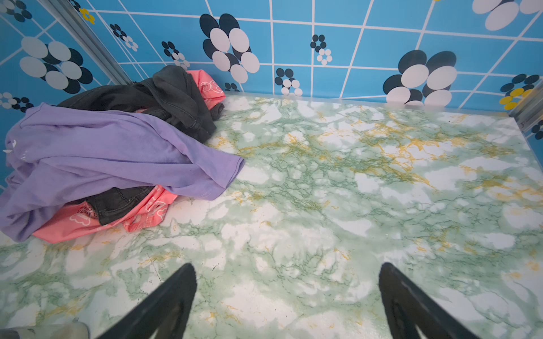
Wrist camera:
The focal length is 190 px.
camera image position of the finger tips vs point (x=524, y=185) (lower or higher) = Lower
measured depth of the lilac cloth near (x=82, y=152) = 0.31 m
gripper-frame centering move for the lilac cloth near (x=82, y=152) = Left 0.33 m, down 0.04 m
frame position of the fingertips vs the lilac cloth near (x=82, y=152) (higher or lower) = Lower
